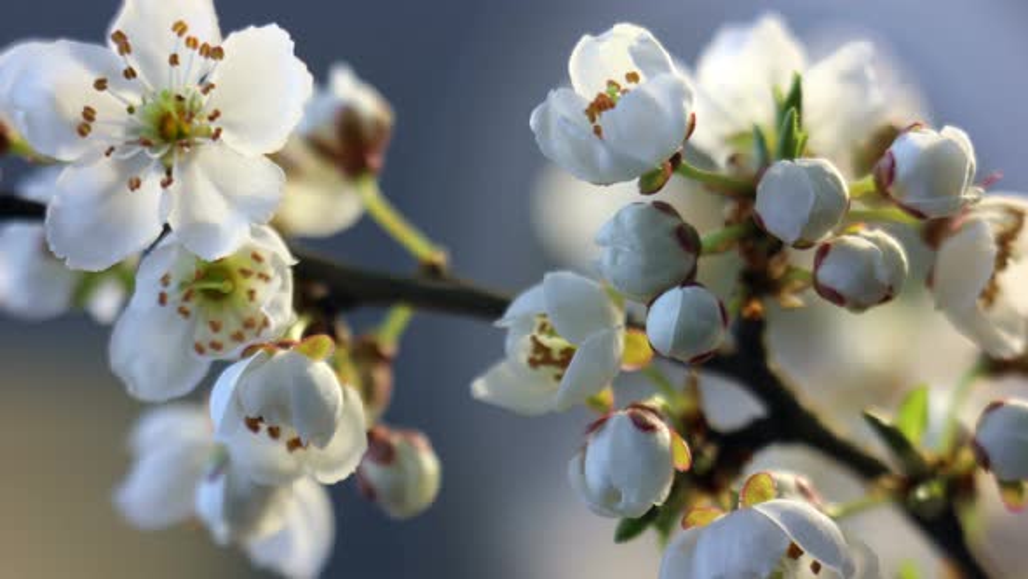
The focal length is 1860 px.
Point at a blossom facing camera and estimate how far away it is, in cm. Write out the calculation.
Pixel: (199, 313)
Opposite edges: (114, 370), (290, 253)
Size in pixels = sqrt((290 - 114)^2 + (370 - 253)^2) = 211 px
Actual size: about 1.4 cm
Distance = focal length * actual size / size in pixels = 1860 * 1.4 / 211 = 12.3 cm
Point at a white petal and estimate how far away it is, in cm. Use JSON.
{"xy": [260, 89], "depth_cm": 12.6}
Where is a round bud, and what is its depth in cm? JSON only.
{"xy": [929, 171], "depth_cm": 11.8}
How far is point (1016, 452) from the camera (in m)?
0.126
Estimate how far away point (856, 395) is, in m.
0.185
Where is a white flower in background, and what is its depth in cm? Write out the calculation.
Pixel: (772, 68)
Opposite edges: (694, 81), (915, 112)
Size in pixels = sqrt((915 - 694)^2 + (112 - 81)^2) = 223 px
Actual size: about 1.7 cm
Distance = focal length * actual size / size in pixels = 1860 * 1.7 / 223 = 14.2 cm
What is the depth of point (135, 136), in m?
0.130
